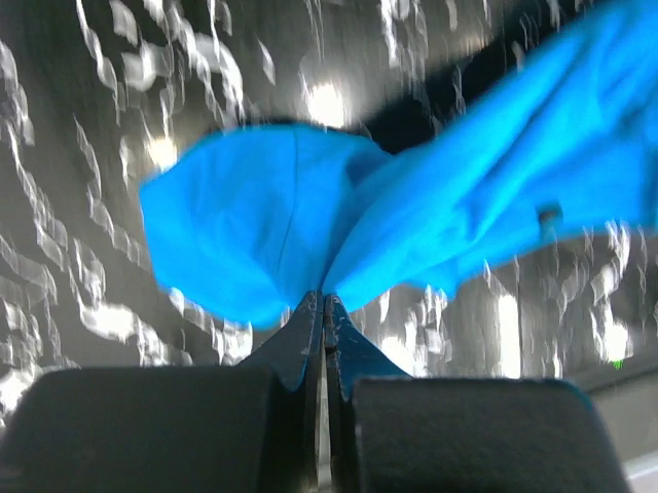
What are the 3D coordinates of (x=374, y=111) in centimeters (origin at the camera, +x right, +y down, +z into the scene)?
(2.5, -7.8, 22.6)

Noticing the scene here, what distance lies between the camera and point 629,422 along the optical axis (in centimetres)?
38.1

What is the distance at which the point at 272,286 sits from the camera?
0.234m

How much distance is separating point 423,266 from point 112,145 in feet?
0.606

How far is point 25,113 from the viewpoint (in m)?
0.196

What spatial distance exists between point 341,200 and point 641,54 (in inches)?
7.37

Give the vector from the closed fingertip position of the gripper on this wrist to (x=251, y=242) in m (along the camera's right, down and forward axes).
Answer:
(-0.042, -0.023, 0.075)

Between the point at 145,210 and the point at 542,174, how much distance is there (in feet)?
0.782

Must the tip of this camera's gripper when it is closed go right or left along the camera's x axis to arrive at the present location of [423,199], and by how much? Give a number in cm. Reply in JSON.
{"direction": "right", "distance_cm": 4.8}

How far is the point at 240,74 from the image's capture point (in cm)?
20.6

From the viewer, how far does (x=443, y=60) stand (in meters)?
0.221

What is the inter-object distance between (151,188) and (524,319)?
27.7cm

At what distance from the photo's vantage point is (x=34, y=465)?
0.029m

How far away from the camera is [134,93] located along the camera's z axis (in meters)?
0.201

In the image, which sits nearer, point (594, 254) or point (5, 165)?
point (5, 165)

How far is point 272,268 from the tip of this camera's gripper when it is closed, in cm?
8.2

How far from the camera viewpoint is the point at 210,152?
21.5 centimetres

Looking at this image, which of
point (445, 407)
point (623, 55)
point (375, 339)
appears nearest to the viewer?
point (445, 407)

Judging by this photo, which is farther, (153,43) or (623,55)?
(623,55)

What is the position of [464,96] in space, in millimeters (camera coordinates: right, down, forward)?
(77, -89, 231)

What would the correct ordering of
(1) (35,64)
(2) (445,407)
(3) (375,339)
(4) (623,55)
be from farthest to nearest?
(3) (375,339) → (4) (623,55) → (1) (35,64) → (2) (445,407)

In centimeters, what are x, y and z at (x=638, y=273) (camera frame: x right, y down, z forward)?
(24.1, 1.8, 30.9)

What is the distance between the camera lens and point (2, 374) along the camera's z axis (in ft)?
0.821

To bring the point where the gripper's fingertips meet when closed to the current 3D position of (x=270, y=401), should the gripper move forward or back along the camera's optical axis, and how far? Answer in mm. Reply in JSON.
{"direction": "back", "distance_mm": 112}

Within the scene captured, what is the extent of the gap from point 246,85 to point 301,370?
0.577 feet

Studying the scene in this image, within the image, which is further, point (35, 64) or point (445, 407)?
point (35, 64)

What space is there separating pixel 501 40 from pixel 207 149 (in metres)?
0.174
